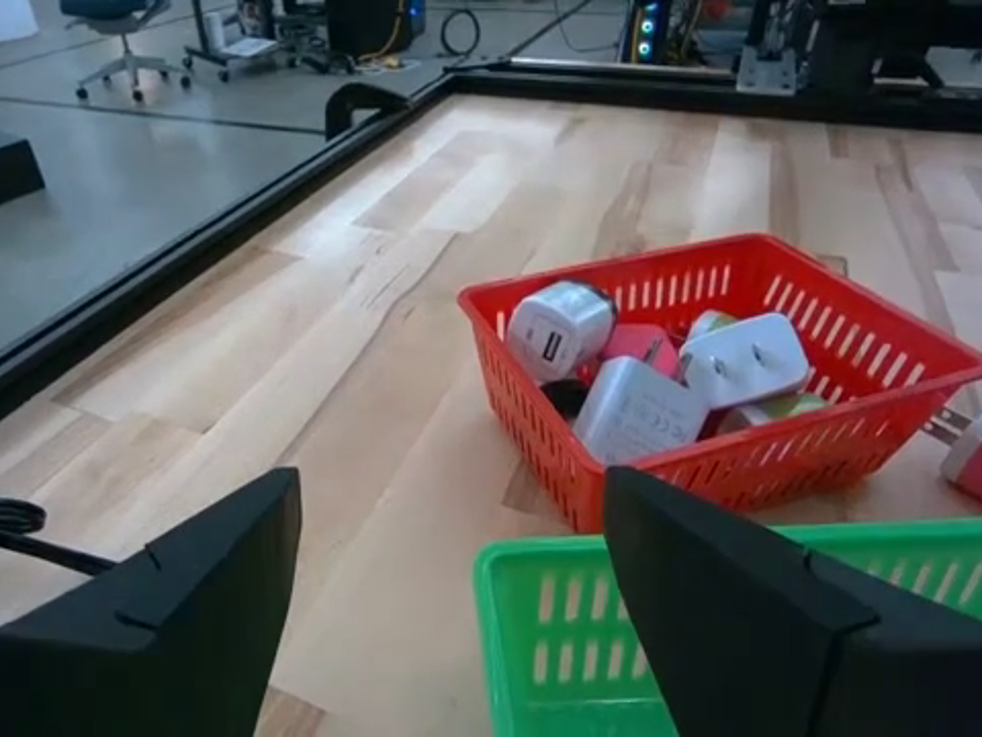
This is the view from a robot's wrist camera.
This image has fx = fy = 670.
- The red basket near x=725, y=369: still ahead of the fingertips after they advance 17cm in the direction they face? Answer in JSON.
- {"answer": false}
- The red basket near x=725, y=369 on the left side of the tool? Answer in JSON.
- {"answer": false}
